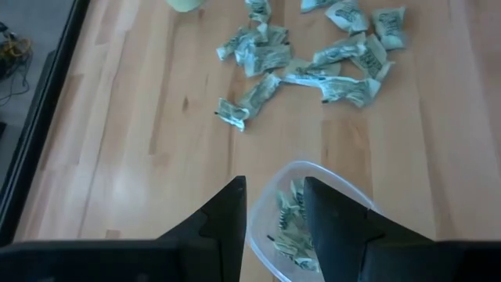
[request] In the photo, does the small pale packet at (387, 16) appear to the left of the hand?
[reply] No.
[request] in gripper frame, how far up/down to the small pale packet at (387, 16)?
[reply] It's 89 millimeters up.
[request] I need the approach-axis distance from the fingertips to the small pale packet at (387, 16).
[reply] Something like 184 millimeters.
